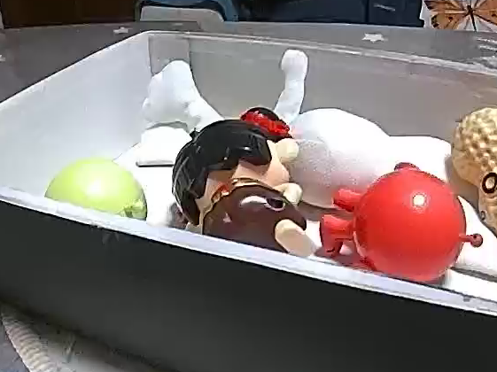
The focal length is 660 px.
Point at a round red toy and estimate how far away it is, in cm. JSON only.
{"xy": [403, 228], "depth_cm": 25.6}
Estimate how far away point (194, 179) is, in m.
0.296
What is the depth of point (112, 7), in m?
2.521
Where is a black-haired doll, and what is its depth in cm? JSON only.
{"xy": [236, 191], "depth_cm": 27.1}
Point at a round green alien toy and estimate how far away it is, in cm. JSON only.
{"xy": [97, 183], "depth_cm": 29.8}
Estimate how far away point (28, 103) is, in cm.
34.5
